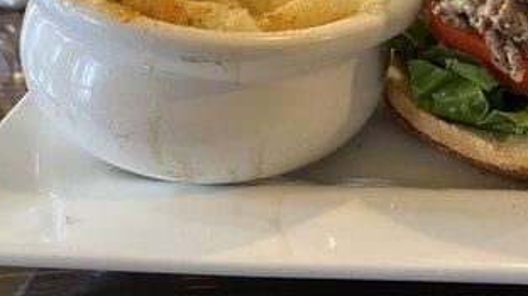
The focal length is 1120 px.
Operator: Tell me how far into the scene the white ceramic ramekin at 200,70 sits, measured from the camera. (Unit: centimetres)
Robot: approx. 32.5 cm
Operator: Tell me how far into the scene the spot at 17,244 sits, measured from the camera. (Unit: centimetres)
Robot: approx. 31.6 cm
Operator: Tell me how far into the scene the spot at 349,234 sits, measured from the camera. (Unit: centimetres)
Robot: approx. 32.5 cm
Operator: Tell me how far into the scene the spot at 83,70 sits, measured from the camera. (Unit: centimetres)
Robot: approx. 33.4 cm
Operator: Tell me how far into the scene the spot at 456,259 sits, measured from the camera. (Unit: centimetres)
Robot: approx. 31.4 cm
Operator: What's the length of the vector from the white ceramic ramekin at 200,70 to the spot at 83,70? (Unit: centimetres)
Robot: approx. 3.7 cm
